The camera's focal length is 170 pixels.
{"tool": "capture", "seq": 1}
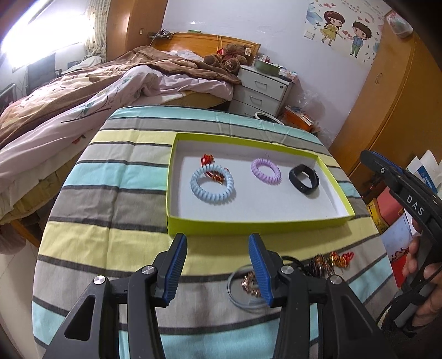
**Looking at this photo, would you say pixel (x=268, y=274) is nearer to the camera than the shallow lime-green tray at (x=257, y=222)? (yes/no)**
yes

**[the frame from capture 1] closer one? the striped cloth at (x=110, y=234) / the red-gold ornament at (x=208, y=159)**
the striped cloth

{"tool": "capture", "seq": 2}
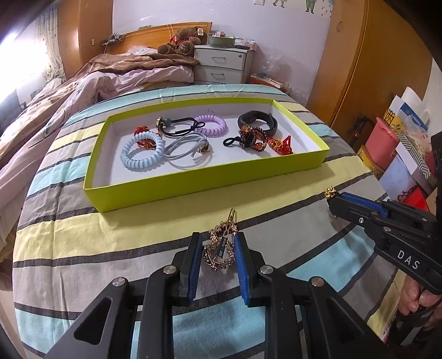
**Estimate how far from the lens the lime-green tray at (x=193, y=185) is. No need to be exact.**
Estimated at 0.15m.

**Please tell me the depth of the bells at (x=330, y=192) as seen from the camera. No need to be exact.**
Around 0.14m.

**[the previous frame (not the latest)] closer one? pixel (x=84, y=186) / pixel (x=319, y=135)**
It looks like pixel (x=84, y=186) is nearer.

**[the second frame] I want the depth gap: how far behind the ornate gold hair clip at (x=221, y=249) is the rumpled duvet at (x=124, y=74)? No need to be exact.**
The gap is 0.53m.

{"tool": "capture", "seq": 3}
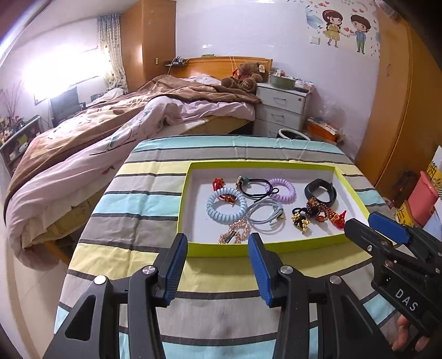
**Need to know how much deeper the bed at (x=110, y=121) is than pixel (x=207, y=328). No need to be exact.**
My estimate is 0.57m.

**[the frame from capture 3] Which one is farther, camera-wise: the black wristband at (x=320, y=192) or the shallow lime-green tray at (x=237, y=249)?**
I'd go with the black wristband.

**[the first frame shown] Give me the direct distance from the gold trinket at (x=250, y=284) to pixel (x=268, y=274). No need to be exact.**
Around 0.09m.

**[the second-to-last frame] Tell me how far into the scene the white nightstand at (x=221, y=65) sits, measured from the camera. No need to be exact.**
Roughly 0.98m from the viewpoint.

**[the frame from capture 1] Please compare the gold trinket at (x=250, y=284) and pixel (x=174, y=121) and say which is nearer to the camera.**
The gold trinket at (x=250, y=284) is the nearer one.

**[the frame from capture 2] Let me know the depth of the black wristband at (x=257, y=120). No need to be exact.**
That's 0.26m.

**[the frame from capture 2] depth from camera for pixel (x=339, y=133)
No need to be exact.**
Looks like 0.78m.

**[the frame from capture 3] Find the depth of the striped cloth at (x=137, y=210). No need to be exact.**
Approximately 0.23m.

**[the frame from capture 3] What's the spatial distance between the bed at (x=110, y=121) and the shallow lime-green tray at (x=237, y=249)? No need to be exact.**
About 0.89m apart.

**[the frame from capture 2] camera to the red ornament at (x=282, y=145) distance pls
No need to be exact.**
It's roughly 0.21m from the lens.

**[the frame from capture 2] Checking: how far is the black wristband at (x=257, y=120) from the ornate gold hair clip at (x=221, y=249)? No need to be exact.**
That's roughly 0.23m.

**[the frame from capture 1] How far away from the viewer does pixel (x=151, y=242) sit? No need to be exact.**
0.16m, roughly.

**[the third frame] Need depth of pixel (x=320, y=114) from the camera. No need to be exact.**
It's roughly 1.24m from the lens.

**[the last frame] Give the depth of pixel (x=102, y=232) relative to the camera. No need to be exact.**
Pixel (x=102, y=232) sits about 0.19m away.

